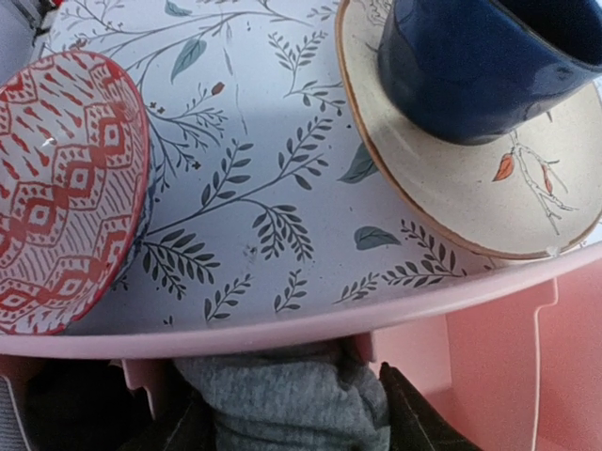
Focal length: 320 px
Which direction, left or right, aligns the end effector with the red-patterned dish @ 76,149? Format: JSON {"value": "left"}
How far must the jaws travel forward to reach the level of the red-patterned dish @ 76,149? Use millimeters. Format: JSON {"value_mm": 76}
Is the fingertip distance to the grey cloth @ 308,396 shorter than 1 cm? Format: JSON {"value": false}
